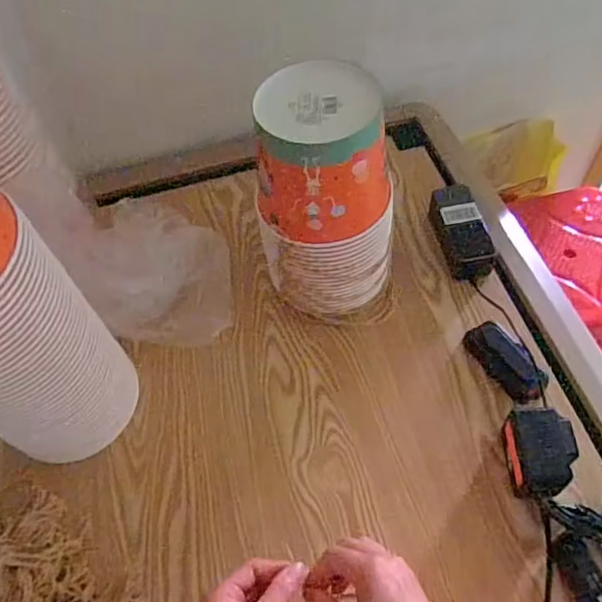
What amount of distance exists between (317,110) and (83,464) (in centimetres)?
47.1

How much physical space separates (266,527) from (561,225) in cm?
76.0

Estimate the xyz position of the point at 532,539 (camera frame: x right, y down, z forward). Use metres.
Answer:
(0.230, 0.237, 0.557)

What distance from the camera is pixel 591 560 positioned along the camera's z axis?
538mm

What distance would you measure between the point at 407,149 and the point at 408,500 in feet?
1.79

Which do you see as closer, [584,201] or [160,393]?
[160,393]

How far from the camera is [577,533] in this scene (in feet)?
1.80

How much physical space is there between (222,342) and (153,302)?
10.2 centimetres

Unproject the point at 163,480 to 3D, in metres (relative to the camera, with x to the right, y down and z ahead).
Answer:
(-0.156, 0.204, 0.637)

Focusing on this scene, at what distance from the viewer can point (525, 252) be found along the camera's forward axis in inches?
30.84

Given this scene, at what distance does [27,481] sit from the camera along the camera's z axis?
0.64 meters

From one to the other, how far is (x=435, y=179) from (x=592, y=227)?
0.34 meters

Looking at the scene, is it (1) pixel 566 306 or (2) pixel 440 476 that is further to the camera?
(1) pixel 566 306

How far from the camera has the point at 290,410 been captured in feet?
2.20

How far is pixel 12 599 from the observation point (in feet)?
1.75

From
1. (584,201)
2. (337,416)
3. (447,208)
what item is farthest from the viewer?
(584,201)

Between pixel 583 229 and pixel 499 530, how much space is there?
639 mm

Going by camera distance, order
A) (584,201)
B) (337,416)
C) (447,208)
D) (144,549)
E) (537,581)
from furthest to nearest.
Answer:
1. (584,201)
2. (447,208)
3. (337,416)
4. (144,549)
5. (537,581)

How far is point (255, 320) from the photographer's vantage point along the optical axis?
2.411ft

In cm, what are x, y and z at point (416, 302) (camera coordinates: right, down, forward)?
(15.1, 0.1, 73.7)

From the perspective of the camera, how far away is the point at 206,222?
0.83 meters

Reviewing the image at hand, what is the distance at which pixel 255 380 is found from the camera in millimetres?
694

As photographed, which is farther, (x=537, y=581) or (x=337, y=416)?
(x=337, y=416)
